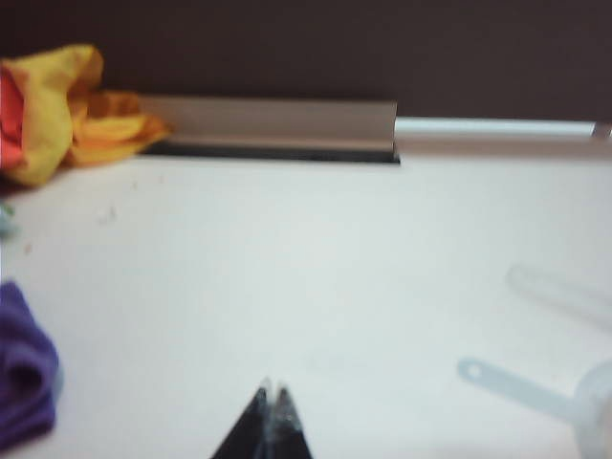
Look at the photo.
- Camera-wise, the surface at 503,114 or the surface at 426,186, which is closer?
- Should be the surface at 426,186.
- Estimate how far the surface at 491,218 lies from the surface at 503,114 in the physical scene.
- Approximately 27.0 cm.
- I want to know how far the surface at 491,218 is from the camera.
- Around 44.2 cm.
